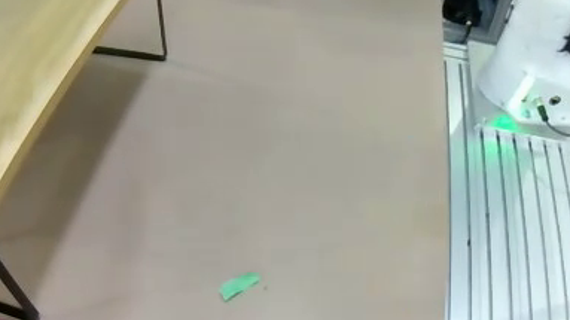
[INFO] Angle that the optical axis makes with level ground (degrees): 50°
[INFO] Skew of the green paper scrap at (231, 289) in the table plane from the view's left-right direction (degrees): 30°
